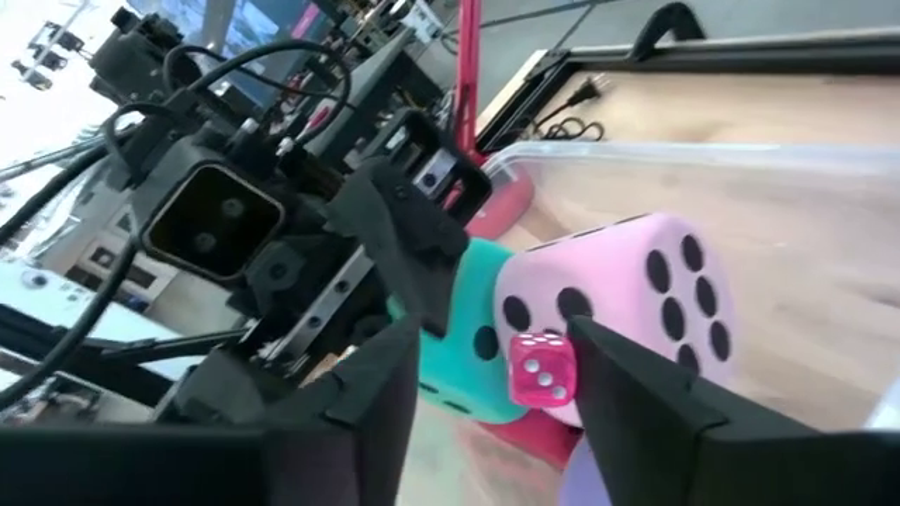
How far do the fingertips need to slide left or right to match up with the pink die located at (542, 353) in millimeters?
10 millimeters right
